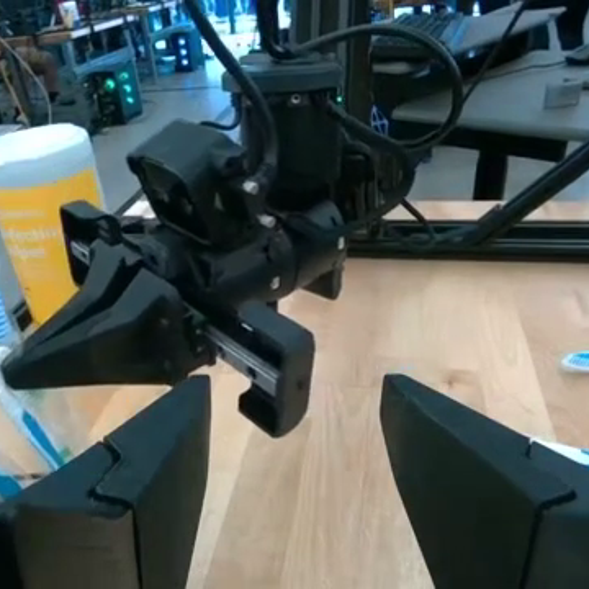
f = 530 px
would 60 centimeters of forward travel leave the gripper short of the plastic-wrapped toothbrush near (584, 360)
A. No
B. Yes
A
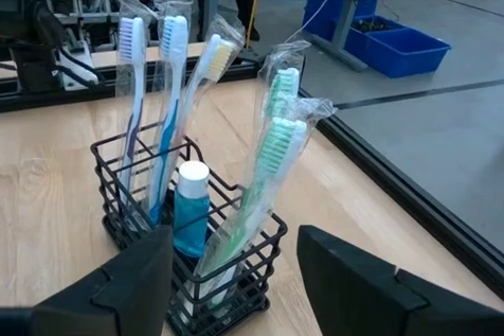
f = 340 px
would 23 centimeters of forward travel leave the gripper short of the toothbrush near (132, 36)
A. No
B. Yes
A
